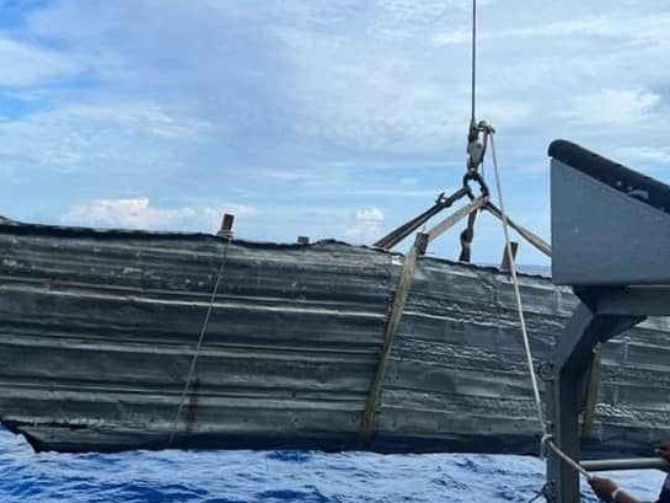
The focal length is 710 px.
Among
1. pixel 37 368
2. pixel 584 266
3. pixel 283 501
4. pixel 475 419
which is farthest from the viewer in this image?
pixel 283 501

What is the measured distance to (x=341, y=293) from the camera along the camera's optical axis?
6.49 m

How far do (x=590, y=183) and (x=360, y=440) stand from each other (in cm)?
347

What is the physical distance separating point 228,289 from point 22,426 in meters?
2.01

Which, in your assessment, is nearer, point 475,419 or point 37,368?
point 37,368

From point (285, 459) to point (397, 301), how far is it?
33.3 ft

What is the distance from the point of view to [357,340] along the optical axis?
6.52 m

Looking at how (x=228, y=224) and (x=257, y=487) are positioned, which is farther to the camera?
(x=257, y=487)

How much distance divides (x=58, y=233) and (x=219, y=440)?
2.28 m

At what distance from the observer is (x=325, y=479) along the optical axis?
45.8 feet

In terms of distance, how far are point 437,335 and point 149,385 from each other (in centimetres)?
269

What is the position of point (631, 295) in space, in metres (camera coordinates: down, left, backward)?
(0.27, -1.81, -4.35)

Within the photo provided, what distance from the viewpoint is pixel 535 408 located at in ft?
23.4

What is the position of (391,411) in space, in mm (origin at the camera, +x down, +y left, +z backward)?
(1492, -527, -6640)

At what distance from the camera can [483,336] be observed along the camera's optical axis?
22.8 feet

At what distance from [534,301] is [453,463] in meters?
10.4

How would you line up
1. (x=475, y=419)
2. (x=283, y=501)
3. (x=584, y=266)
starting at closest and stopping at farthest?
(x=584, y=266) → (x=475, y=419) → (x=283, y=501)

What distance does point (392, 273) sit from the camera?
21.7 ft

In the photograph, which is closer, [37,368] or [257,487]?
[37,368]

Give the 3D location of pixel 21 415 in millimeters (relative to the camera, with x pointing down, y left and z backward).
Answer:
(1354, 2595, -5841)

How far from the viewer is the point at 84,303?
234 inches

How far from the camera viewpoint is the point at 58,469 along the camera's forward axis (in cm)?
1391

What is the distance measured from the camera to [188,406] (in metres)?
6.16
